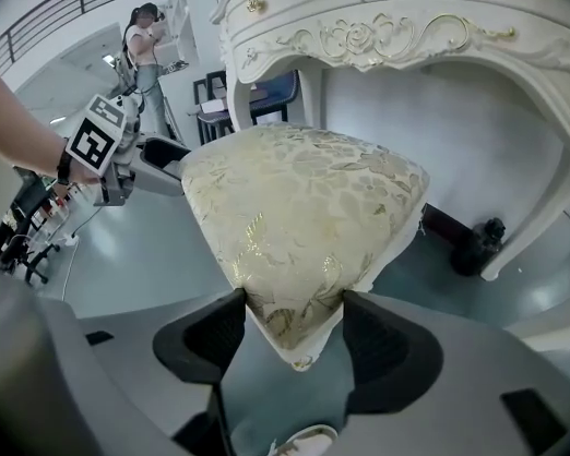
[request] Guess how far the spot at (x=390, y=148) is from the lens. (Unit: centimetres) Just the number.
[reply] 49.4
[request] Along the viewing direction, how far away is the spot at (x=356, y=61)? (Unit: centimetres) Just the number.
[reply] 12.8
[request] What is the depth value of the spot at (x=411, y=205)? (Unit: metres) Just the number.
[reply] 0.121
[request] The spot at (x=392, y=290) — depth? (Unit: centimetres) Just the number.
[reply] 43.9
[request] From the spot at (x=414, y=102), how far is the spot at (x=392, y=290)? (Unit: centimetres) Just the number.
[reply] 58.9
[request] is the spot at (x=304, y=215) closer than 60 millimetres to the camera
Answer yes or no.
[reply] No.
